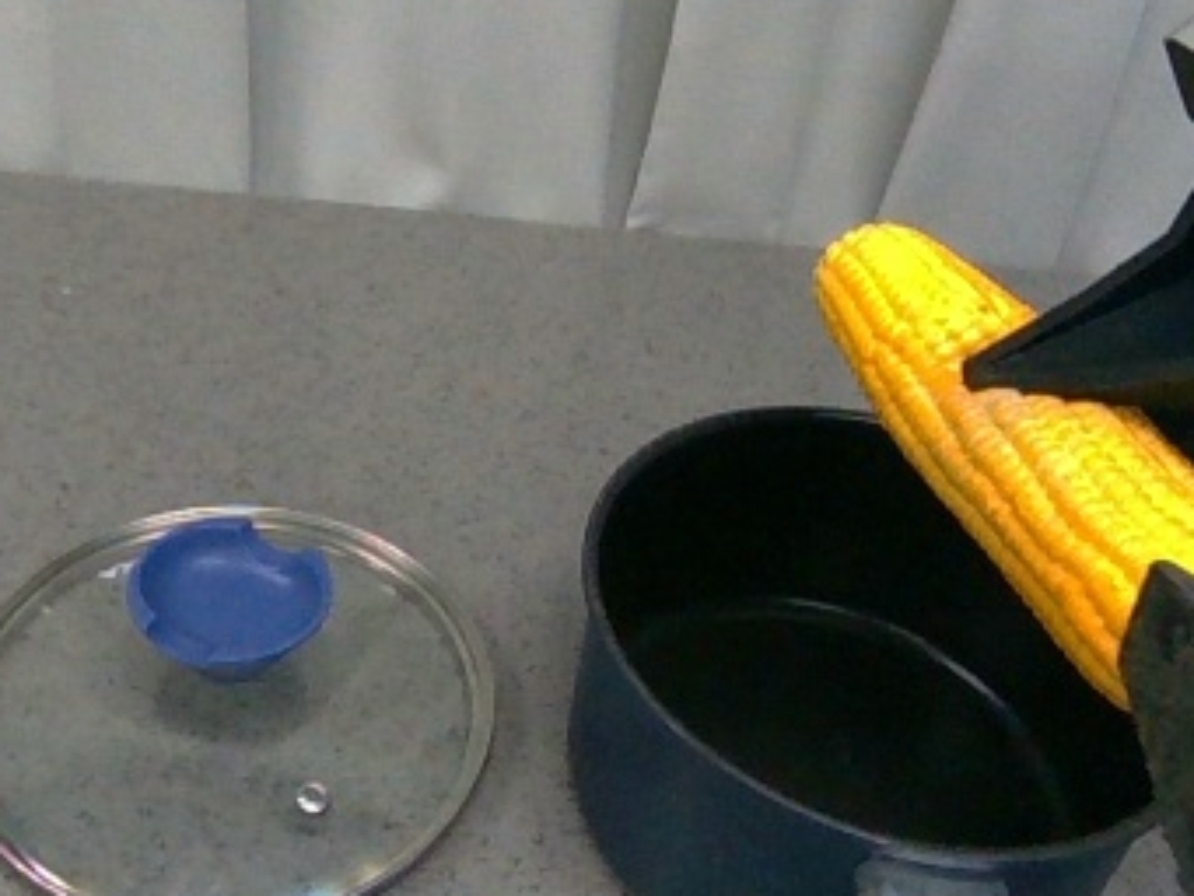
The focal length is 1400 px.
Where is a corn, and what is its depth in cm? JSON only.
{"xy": [1076, 498], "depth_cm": 28.4}
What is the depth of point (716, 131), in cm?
69.3
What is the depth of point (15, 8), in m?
0.692
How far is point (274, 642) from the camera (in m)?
0.407
